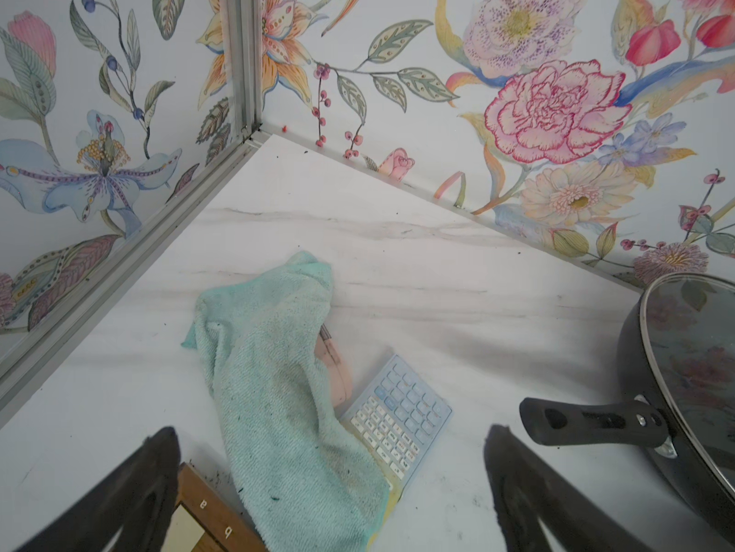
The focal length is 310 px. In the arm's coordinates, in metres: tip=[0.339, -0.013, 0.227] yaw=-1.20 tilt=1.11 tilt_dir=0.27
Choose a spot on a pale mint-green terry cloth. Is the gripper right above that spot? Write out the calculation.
Pale mint-green terry cloth: pixel (308, 480)
Going straight down, the gripper lands at: (289, 484)
Error right in the picture ≈ 0.015 m
Error up in the picture ≈ 0.003 m
Picture right, in the arm's axes = (cos(yaw), sin(yaw)) = (cos(-1.20), sin(-1.20)) = (0.362, -0.932)
Picture up, in the arm's axes = (-sin(yaw), cos(yaw)) = (0.932, 0.362)
Move = error right × picture right + error up × picture up = 0.015 × (0.362, -0.932) + 0.003 × (0.932, 0.362) = (0.008, -0.013) m
Target = tip + move = (0.339, -0.013) + (0.008, -0.013) = (0.347, -0.026) m
Distance to move = √(0.008² + (-0.013)²) = 0.015 m
Lined up (within 0.02 m)? 0.015 < 0.02, so yes
